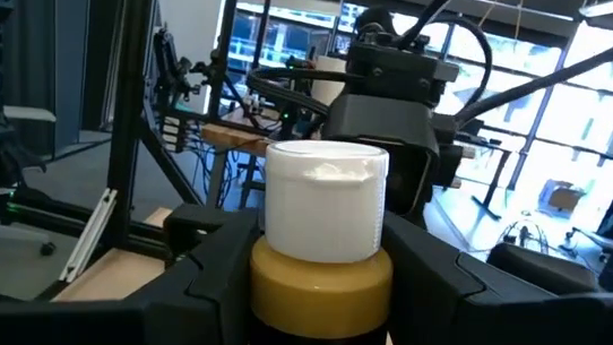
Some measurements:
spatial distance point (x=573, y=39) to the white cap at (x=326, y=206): 216 inches
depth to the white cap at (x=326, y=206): 3 inches
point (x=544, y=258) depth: 6 inches
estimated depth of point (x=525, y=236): 98 inches
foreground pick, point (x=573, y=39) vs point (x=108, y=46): point (x=108, y=46)
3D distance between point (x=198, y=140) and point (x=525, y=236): 85 inches
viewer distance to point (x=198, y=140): 69 inches
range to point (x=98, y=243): 24 inches
